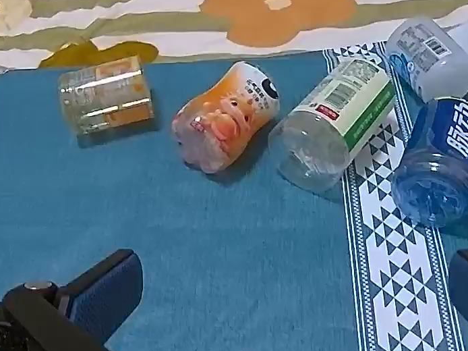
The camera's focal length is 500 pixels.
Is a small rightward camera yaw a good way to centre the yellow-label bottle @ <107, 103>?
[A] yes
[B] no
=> B
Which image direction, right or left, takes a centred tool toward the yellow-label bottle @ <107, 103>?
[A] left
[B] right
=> A
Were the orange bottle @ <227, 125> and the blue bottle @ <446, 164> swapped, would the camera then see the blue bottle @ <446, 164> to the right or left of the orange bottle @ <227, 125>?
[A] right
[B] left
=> B
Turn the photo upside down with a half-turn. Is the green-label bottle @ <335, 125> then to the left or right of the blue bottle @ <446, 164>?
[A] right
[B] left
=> A
